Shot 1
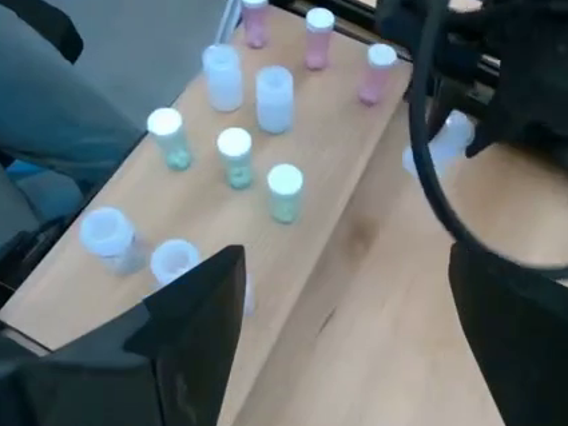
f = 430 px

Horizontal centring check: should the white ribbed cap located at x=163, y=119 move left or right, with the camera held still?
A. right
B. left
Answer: A
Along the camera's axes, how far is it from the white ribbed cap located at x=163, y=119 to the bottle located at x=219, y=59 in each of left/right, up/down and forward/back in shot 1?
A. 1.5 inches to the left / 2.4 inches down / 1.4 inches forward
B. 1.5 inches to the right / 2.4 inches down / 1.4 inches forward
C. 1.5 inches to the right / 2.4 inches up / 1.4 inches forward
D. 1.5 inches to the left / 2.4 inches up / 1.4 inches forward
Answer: C
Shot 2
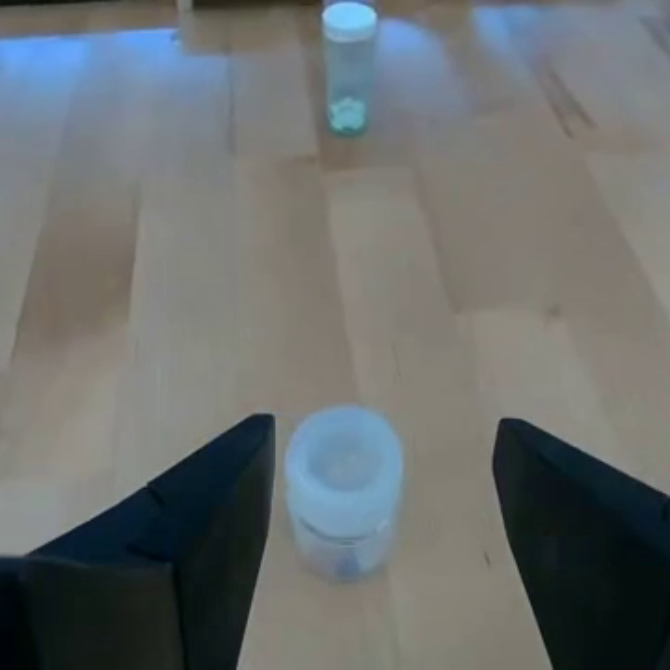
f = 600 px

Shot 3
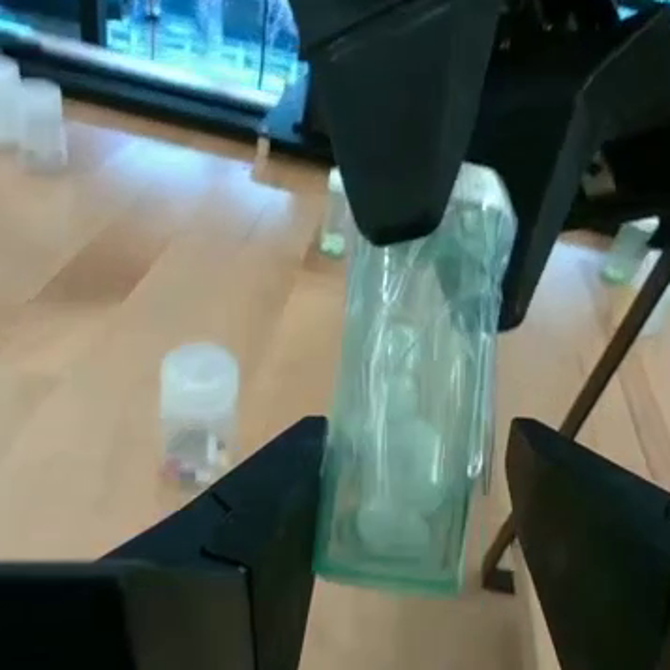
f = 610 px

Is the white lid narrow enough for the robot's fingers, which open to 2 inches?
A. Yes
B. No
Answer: A
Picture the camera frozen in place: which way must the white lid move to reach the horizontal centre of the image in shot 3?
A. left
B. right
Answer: B
